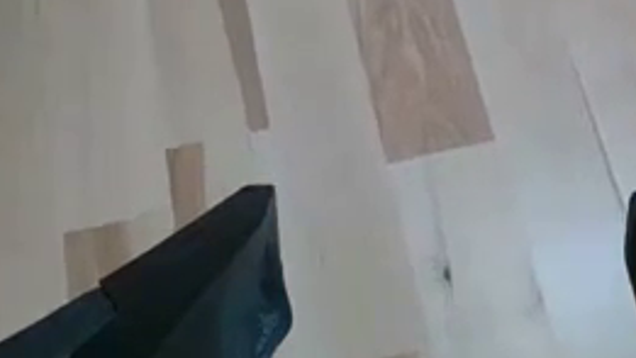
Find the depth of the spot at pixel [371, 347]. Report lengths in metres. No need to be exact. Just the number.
0.30
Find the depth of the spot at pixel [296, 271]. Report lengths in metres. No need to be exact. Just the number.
0.31
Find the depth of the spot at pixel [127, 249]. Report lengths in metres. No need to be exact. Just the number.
0.32
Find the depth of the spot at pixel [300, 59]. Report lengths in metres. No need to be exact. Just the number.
0.34
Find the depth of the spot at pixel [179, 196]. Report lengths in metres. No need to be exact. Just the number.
0.33
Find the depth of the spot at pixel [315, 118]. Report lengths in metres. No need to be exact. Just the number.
0.33
